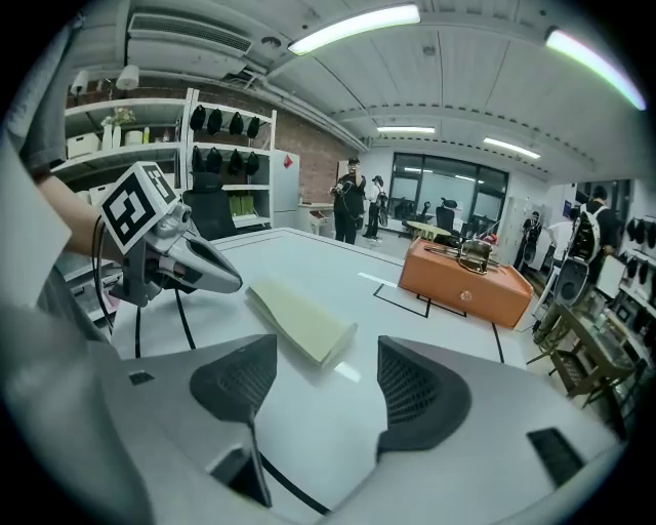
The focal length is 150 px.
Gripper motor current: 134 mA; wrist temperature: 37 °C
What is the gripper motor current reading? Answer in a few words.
134 mA

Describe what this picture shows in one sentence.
A wide-angle view over a white table in a workshop-like room, with a folded pale green cloth and an orange-brown box on the table, gripper jaws in the foreground, and several people in the background.

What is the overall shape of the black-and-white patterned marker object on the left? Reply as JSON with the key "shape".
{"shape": "cube"}

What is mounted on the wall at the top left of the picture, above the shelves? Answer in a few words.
An air conditioner

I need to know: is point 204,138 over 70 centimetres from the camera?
Yes

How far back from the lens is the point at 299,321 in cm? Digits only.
16.6

